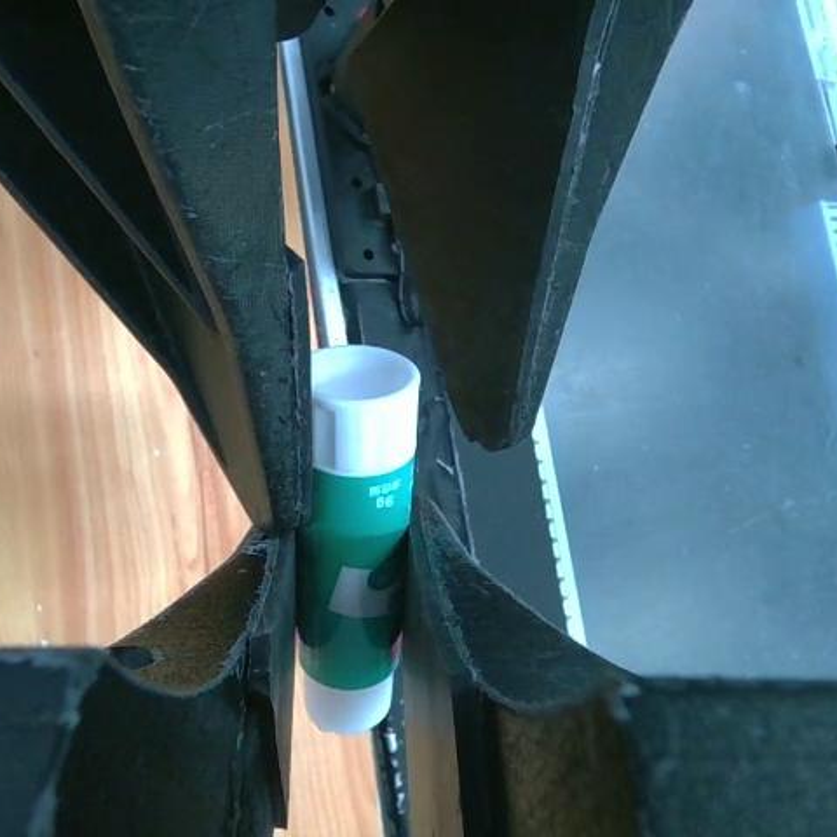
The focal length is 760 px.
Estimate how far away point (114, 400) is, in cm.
32.7
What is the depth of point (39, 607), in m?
0.299
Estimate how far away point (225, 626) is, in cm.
8.4
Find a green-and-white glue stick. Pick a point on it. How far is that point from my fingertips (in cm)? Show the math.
Where the fingertips would meet: pixel (355, 514), depth: about 14.9 cm
Green-and-white glue stick: pixel (367, 379), depth: about 11.0 cm
Ahead = object depth - fingertip depth = 11.0 - 14.9 = -3.9 cm
Right of the fingertips: about 0.2 cm
Down from the fingertips: about -2.4 cm
Distance = sqrt(ahead^2 + right^2 + down^2) = sqrt((-3.9)^2 + 0.2^2 + (-2.4)^2) = 4.6 cm
